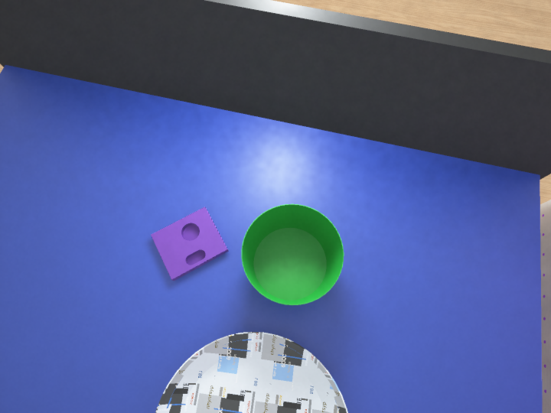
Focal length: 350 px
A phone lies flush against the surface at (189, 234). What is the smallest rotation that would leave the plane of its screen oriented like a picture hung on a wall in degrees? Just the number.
90

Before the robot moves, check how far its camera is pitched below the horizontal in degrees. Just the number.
71

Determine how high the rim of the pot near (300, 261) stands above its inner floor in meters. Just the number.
0.085

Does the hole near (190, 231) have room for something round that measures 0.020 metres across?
Yes.

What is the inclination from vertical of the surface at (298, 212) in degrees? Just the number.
6

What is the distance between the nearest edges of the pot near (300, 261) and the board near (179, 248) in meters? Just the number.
0.041

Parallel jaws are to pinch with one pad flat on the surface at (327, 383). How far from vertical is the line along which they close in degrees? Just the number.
50

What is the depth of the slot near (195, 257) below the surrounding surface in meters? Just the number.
0.011

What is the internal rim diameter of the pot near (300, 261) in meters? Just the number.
0.144

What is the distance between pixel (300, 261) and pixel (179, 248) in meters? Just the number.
0.201

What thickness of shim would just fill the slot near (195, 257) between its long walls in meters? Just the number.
0.017

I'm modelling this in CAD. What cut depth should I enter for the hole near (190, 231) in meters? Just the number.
0.012

